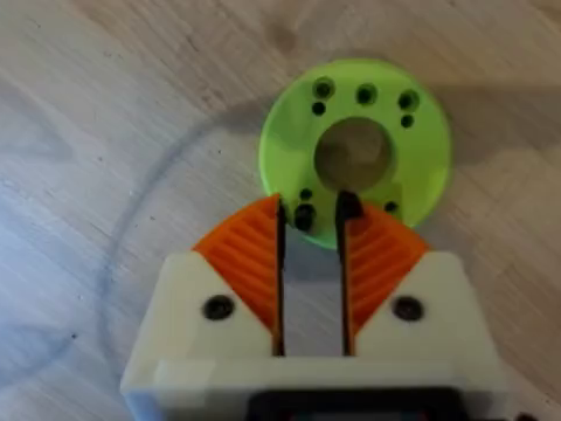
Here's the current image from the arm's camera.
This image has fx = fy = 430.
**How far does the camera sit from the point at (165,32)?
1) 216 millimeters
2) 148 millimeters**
1)

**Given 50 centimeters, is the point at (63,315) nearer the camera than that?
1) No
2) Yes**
2)

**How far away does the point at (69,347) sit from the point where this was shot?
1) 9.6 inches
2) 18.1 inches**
1)

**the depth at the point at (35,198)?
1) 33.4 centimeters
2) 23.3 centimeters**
2)

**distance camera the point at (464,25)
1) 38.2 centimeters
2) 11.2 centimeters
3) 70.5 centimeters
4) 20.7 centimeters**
4)

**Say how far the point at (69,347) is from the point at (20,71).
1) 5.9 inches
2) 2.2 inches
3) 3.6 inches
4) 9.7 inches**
1)

